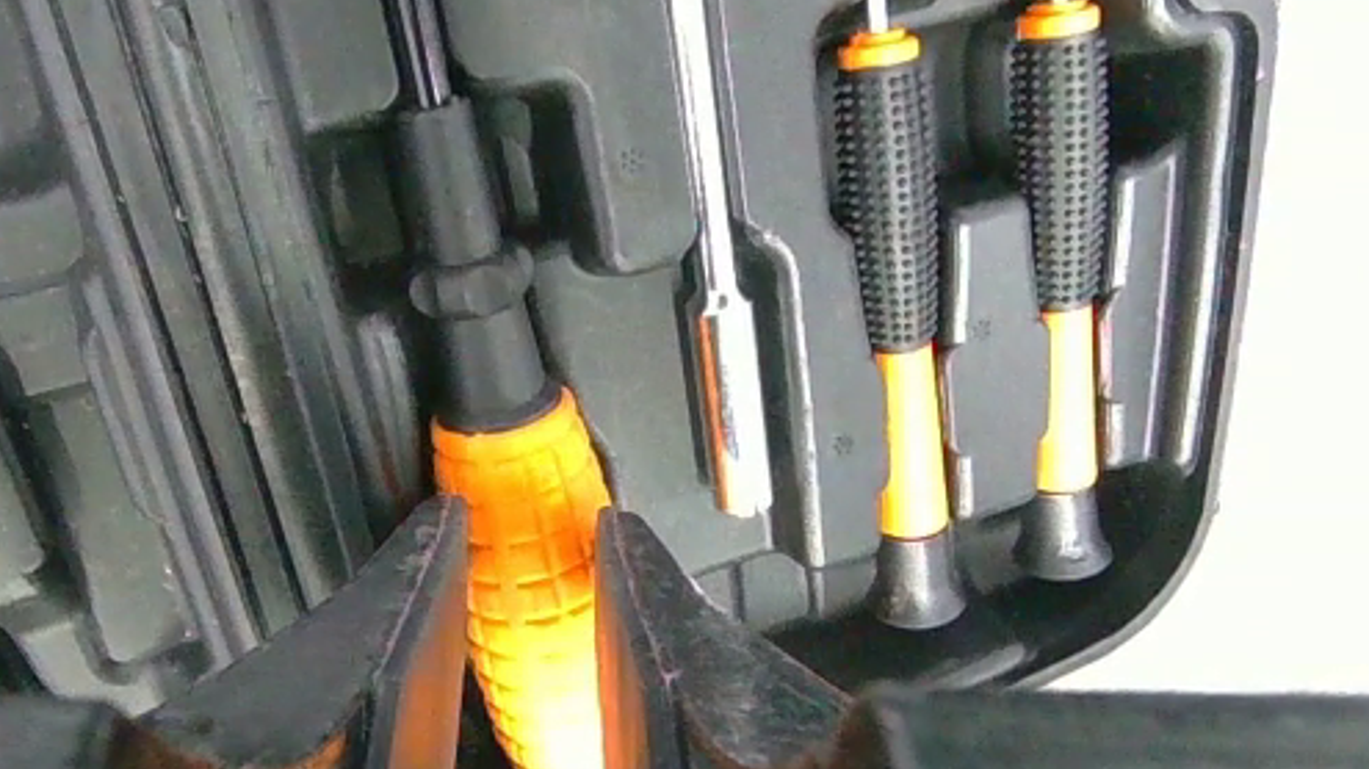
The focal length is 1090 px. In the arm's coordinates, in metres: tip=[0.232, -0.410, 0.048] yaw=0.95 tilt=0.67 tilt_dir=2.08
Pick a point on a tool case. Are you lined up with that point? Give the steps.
Tool case: pixel (45, 349)
Going straight down, the gripper lands at: (523, 527)
Offset right in the image ≈ -0.058 m
Offset up in the image ≈ 0.028 m
Image right, in the arm's axes = (cos(yaw), sin(yaw)) = (cos(0.95), sin(0.95)) = (0.582, 0.813)
Image up, in the arm's axes = (-sin(yaw), cos(yaw)) = (-0.813, 0.582)
Move = offset right × image right + offset up × image up = -0.058 × (0.582, 0.813) + 0.028 × (-0.813, 0.582) = (-0.057, -0.031) m
Goal = tip + move = (0.232, -0.410) + (-0.057, -0.031) = (0.175, -0.441) m
Length of the move = √((-0.057)² + (-0.031)²) = 0.065 m
Lined up (within 0.02 m)? 0.065 ≥ 0.02, so no
